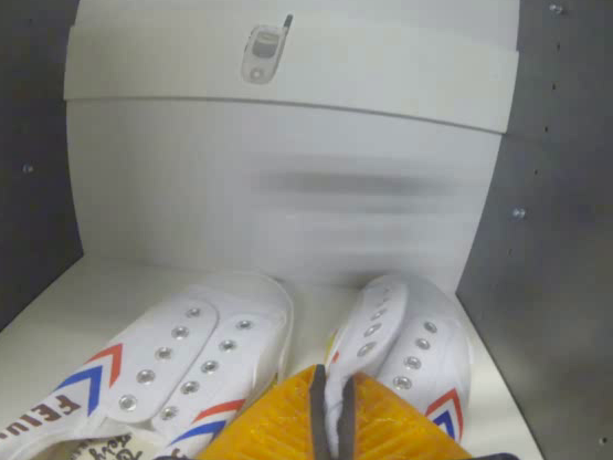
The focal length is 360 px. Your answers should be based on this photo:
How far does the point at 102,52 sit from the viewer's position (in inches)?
8.07

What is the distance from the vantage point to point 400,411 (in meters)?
0.10

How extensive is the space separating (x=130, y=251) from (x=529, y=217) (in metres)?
0.30

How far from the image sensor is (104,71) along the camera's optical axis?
0.21 metres

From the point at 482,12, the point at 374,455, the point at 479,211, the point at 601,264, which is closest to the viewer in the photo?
the point at 374,455

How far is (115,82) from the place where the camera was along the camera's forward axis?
0.22 metres

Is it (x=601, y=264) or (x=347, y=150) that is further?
(x=347, y=150)

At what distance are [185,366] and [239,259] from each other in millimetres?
140

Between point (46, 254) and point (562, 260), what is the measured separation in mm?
346

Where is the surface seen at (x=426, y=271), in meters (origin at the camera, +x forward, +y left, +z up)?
(0.279, -0.097, -0.039)

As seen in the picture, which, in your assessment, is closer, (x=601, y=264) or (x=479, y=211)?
(x=601, y=264)

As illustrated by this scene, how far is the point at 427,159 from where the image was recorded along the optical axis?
0.24 m

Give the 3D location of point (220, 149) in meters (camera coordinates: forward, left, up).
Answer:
(0.243, 0.061, 0.064)

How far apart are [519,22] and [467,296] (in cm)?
24.5

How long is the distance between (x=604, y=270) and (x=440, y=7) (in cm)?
21.0

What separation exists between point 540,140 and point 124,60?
282 mm

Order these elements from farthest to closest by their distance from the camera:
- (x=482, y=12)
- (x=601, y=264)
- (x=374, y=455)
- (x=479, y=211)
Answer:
(x=479, y=211) > (x=482, y=12) > (x=601, y=264) > (x=374, y=455)

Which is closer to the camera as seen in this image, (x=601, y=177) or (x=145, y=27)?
(x=601, y=177)

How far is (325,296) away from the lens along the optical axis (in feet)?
0.90

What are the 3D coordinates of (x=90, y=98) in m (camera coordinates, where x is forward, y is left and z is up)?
(0.224, 0.168, 0.112)

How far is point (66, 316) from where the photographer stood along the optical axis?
0.21m

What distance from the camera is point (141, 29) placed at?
198mm

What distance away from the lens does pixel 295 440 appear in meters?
0.09
